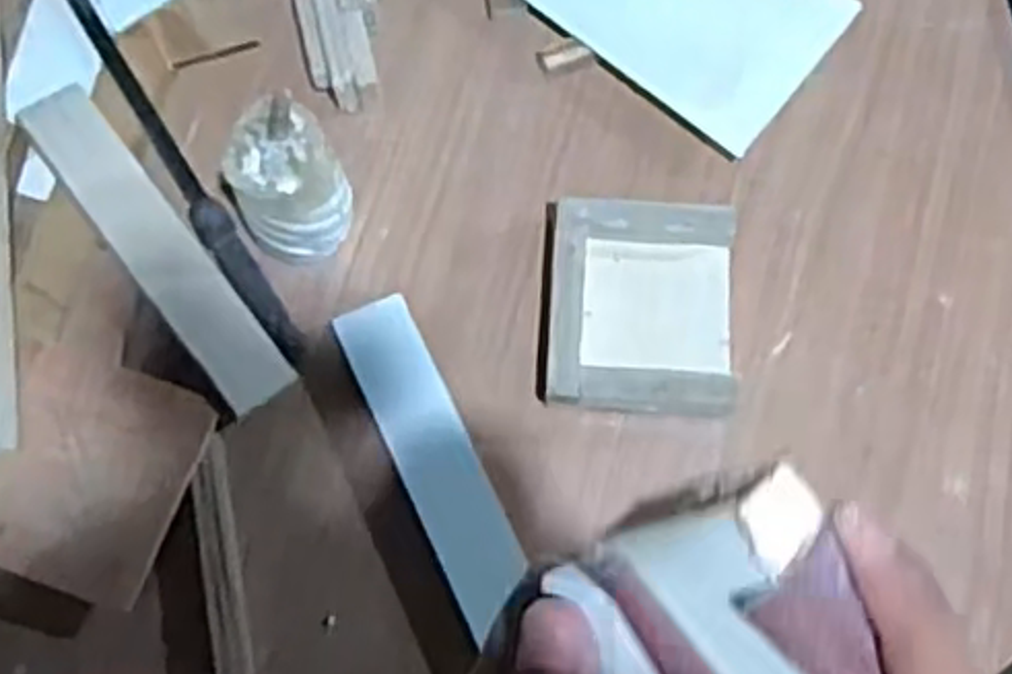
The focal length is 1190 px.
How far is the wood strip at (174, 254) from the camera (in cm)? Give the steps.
Edge pixels: (45, 99), (273, 402)
Actual size ≈ 22.1 cm
Size in pixels = sqrt((273 - 45)^2 + (402 - 99)^2) = 379 px
Depth = focal length * actual size / size in pixels = 1190 * 22.1 / 379 = 69.4 cm
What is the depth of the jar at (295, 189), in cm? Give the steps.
Edge pixels: (251, 106), (334, 257)
Actual size ≈ 9.7 cm
Size in pixels = sqrt((334 - 251)^2 + (257 - 106)^2) = 172 px
Depth = focal length * actual size / size in pixels = 1190 * 9.7 / 172 = 67.1 cm
